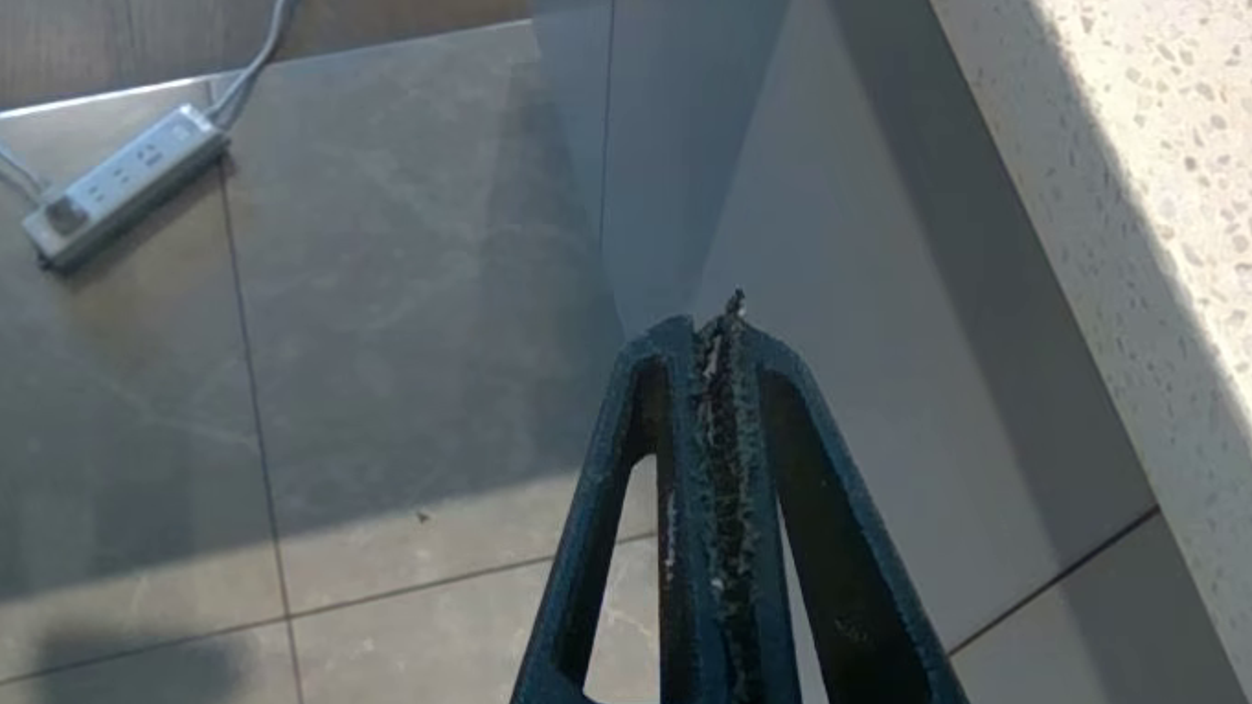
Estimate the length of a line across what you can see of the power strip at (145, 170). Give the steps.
Physical size ≈ 20.1 cm
Endpoints: (38, 251), (210, 122)
Apparent size = √((210 - 38)² + (251 - 122)²) = 215 px
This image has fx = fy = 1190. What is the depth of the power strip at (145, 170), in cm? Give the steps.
Depth = focal length · physical size / apparent size = 1190 · 20.1 / 215 = 111.3 cm
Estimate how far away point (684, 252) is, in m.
0.763
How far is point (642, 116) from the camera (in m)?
0.797
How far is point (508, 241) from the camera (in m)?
1.147
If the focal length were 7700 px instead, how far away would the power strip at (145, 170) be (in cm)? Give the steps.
Depth = focal length · physical size / apparent size = 7700 · 20.1 / 215 = 719.9 cm
